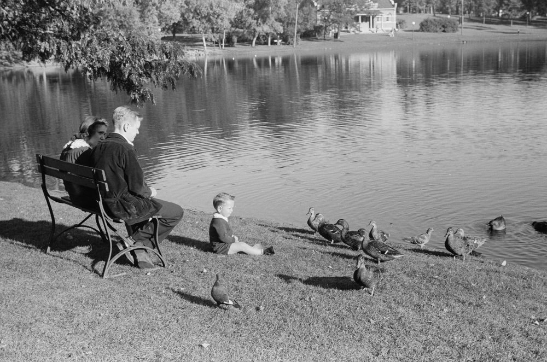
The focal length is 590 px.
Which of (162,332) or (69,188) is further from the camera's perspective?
(69,188)

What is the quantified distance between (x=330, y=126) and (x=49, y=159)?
21097mm

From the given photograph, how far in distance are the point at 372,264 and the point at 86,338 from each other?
4.62m

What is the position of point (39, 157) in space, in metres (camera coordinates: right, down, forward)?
(-3.41, -0.35, 8.55)

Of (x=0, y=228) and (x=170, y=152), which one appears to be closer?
(x=0, y=228)

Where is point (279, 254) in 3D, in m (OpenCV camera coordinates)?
(0.09, 1.18, 9.46)

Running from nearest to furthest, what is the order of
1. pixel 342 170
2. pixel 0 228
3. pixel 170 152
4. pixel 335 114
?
pixel 0 228, pixel 342 170, pixel 170 152, pixel 335 114

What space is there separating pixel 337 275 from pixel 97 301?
10.9ft

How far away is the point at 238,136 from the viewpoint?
26.8m

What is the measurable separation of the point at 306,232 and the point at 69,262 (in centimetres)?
541

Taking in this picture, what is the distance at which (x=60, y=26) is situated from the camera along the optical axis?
13828 mm

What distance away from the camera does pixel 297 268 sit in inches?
339

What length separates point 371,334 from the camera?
20.8 ft

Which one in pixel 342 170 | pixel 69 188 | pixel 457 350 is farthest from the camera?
pixel 342 170

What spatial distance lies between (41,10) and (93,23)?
4.67ft

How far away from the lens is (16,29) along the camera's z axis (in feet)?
45.9

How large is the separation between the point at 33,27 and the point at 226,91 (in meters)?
31.3

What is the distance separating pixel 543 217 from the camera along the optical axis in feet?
46.6

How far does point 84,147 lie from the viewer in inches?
390

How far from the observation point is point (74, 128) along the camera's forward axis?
30.9 m

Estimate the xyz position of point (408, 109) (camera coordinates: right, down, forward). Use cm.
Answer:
(743, -396, 3238)

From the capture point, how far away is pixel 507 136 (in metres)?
23.7
